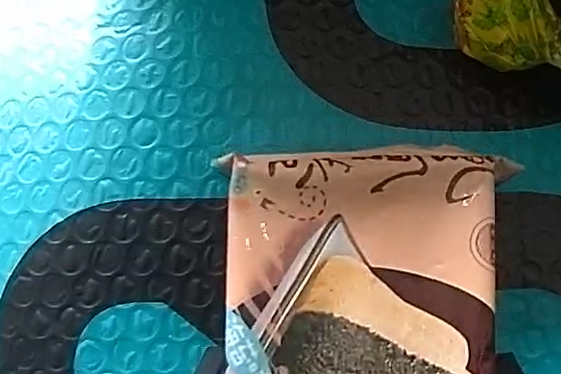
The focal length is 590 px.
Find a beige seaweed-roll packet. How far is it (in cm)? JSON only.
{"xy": [358, 332], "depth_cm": 10.5}
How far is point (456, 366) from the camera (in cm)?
10.4
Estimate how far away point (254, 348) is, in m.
0.104
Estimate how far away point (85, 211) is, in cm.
13.0
